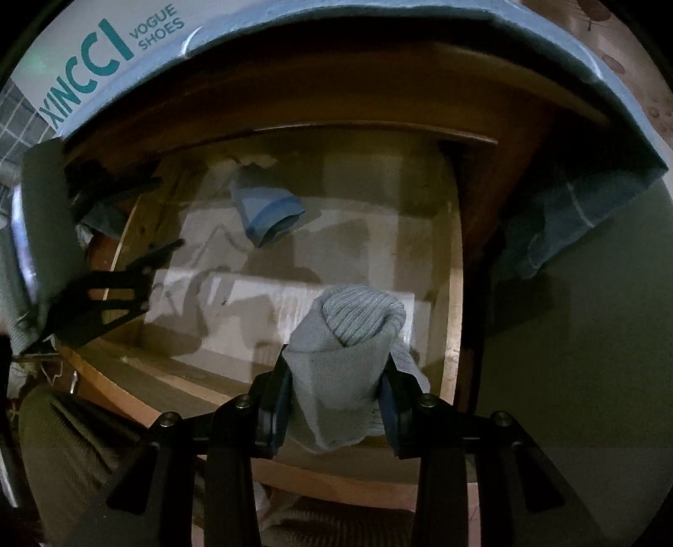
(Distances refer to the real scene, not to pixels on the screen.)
The distance separating the spot at pixel (472, 130) and the spot at pixel (151, 324) is roughly 376 millimetres.
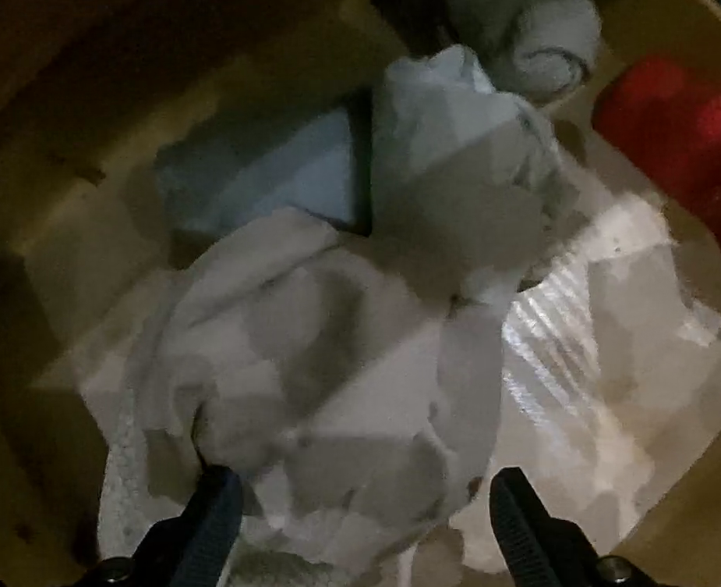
The distance separating the spot at pixel (590, 283) and the spot at pixel (35, 426) is roughly 244 millimetres.
